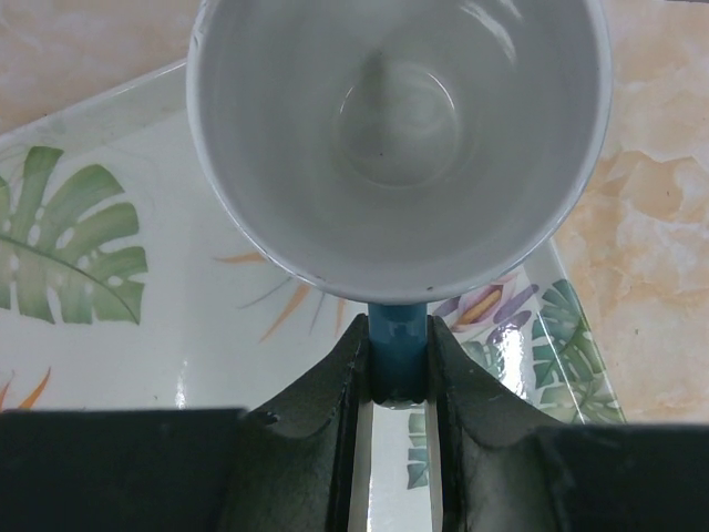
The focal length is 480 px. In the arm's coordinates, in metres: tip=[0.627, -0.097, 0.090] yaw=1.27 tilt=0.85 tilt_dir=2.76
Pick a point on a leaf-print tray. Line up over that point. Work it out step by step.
Leaf-print tray: pixel (106, 304)
Going straight down, the gripper lands at: (400, 328)
Gap right in the image ≈ -0.115 m
Gap up in the image ≈ 0.002 m
Image right, in the arm's axes = (cos(yaw), sin(yaw)) = (cos(1.27), sin(1.27)) = (0.296, 0.955)
Image up, in the arm's axes = (-sin(yaw), cos(yaw)) = (-0.955, 0.296)
Move = gap right * image right + gap up * image up = -0.115 * (0.296, 0.955) + 0.002 * (-0.955, 0.296) = (-0.036, -0.109) m
Goal = tip + move = (0.627, -0.097) + (-0.036, -0.109) = (0.591, -0.206) m
Distance to move = sqrt((-0.036)^2 + (-0.109)^2) = 0.115 m
Already lined up (within 0.02 m)? 0.115 >= 0.02, so no
